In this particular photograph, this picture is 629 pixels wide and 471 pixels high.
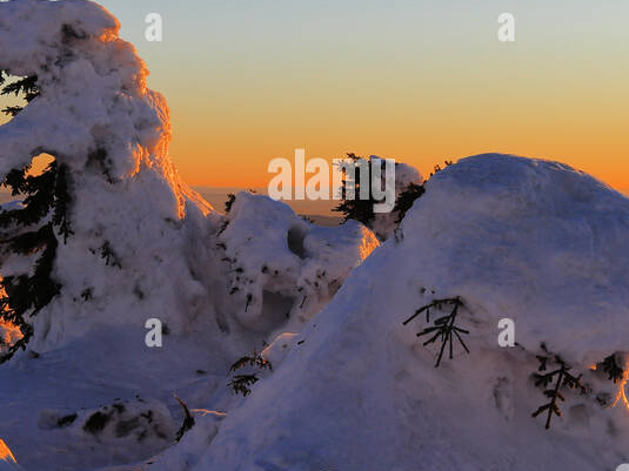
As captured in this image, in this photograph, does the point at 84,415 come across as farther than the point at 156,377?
No

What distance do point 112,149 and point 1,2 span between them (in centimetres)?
348

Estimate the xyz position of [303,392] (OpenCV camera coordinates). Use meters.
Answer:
(-0.11, 1.66, 10.97)

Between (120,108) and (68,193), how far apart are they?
1.98 metres

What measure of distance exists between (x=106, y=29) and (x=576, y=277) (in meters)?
12.7

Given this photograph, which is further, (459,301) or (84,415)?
(84,415)

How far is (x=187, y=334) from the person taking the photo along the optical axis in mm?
21341

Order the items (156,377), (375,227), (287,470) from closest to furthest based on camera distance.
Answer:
(287,470) → (156,377) → (375,227)

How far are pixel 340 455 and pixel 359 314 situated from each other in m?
1.74

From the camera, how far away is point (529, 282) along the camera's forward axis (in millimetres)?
10341

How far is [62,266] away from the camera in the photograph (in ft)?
69.1

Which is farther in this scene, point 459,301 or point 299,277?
point 299,277

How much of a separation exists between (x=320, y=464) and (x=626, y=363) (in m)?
3.35

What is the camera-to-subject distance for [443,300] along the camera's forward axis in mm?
10456

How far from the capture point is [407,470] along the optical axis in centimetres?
1019

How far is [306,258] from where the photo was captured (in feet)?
71.2

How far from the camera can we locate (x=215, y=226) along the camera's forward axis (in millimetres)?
22804

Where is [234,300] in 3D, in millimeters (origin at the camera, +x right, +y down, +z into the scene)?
(-1693, 1372, 22155)

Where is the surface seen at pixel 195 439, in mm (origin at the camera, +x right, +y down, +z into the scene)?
(-1419, 2448, 12508)

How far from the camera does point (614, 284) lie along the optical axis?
1025 centimetres

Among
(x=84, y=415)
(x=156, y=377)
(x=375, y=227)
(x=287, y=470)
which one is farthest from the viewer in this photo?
(x=375, y=227)

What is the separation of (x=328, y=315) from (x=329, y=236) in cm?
1030

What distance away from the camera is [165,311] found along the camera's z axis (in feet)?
69.0
